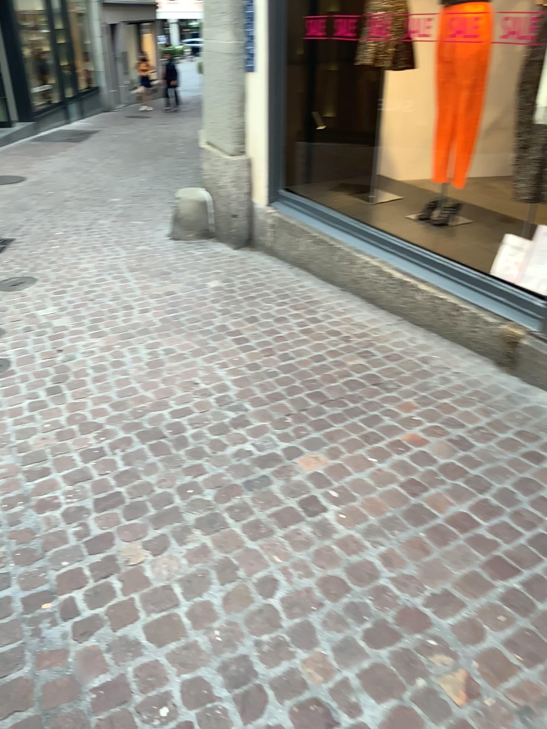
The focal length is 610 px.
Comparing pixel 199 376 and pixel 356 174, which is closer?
pixel 199 376

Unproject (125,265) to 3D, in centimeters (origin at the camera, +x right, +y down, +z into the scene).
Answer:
(-113, -71, 466)

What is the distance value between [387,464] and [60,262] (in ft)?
11.3

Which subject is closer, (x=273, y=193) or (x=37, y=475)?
(x=37, y=475)

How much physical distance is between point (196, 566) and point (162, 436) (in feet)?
2.58

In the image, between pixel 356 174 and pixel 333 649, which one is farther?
pixel 356 174

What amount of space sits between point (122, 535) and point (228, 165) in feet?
11.5

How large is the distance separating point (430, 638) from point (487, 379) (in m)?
1.52

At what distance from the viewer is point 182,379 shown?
9.96 feet

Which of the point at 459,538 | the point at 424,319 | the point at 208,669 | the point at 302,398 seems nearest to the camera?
the point at 208,669

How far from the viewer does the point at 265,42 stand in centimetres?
422

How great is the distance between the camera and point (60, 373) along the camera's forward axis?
316 centimetres

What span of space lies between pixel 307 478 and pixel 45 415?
4.21 ft

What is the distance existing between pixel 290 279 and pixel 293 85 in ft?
4.71

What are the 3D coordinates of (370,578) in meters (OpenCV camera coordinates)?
(0.30, 0.67, 1.84)

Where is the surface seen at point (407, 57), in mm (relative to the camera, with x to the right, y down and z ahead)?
(870, -1929, 3896)

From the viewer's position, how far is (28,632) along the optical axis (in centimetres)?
172

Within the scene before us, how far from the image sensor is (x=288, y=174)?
185 inches

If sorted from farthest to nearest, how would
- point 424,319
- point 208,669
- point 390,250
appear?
point 390,250
point 424,319
point 208,669

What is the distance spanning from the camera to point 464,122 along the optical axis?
3.55 m

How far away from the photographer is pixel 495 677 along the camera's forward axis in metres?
1.53

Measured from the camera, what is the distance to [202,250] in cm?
489

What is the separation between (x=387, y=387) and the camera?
113 inches
